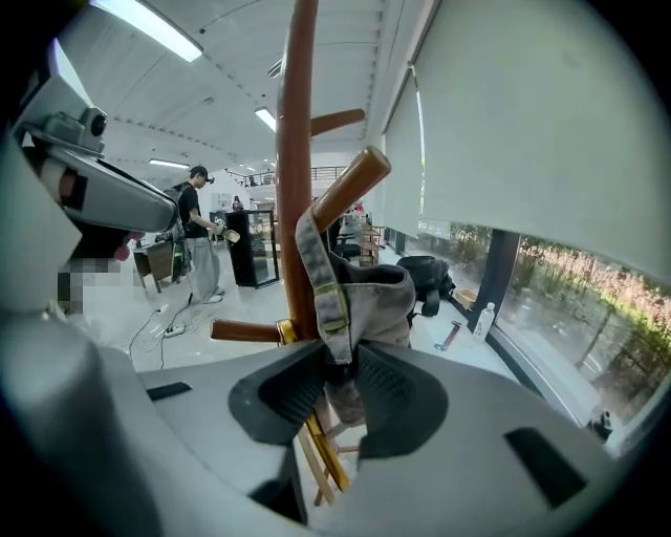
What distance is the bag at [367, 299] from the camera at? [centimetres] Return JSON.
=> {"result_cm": 10.6}
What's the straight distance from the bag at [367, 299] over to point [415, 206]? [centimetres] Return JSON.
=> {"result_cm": 162.4}
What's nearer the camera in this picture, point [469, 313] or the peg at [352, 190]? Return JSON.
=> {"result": "peg at [352, 190]"}
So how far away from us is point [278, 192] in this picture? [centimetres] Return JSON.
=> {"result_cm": 13.4}
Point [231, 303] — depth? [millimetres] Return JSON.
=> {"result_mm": 1770}
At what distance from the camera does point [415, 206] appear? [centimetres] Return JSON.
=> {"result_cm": 141.6}
